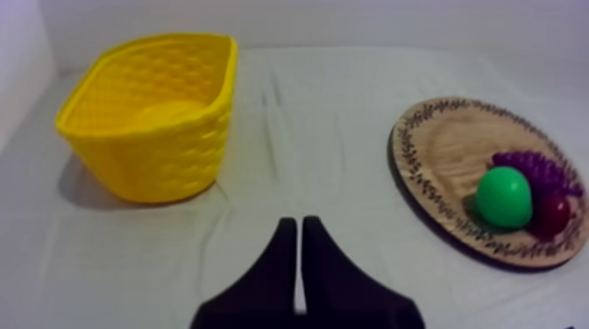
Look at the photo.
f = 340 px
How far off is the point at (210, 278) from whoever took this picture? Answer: 30.2 cm
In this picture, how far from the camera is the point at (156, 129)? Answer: 28.7 cm
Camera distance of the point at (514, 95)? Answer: 56.8 cm
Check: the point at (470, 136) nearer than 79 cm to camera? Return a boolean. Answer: true
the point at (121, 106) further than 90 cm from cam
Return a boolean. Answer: false
